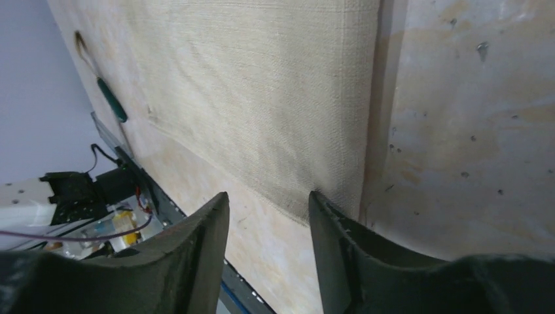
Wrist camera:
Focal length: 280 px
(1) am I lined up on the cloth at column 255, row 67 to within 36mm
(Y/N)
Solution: N.
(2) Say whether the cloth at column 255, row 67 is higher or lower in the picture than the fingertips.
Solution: Higher.
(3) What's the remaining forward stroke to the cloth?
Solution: 49mm.
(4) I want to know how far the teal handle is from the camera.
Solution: 431mm.
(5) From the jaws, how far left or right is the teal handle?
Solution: Left: 248mm.
